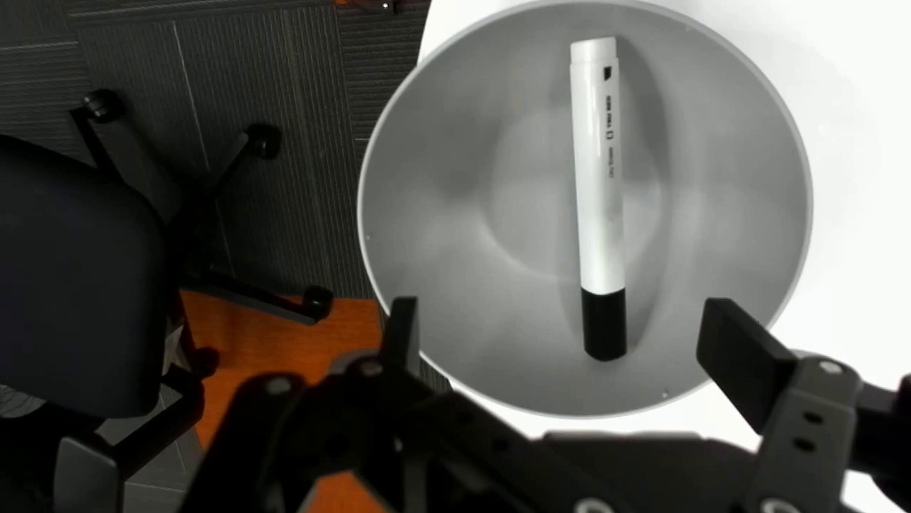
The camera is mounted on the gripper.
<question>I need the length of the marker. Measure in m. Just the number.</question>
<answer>0.139</answer>
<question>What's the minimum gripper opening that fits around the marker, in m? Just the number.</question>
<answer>0.019</answer>
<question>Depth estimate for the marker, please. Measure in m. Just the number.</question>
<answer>0.200</answer>
